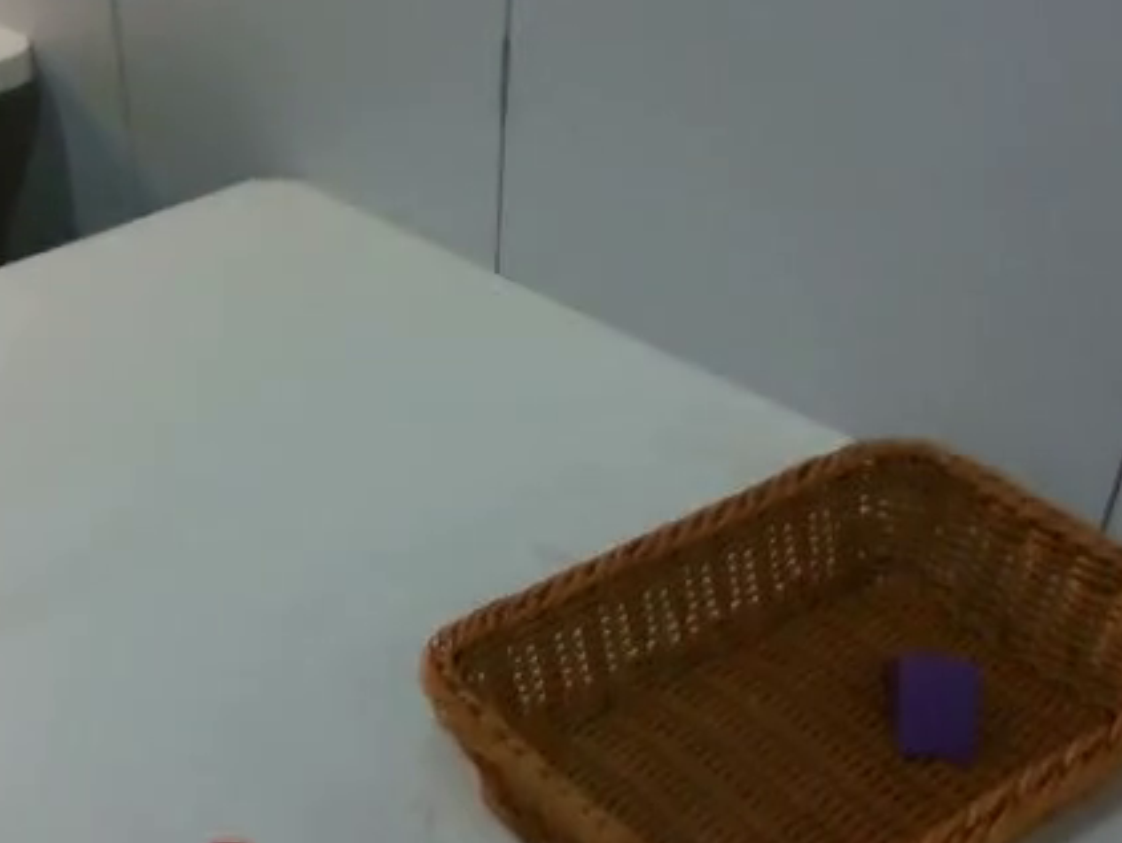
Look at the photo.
true width of the purple block (m) = 0.034
viewer distance to the purple block (m) = 0.670
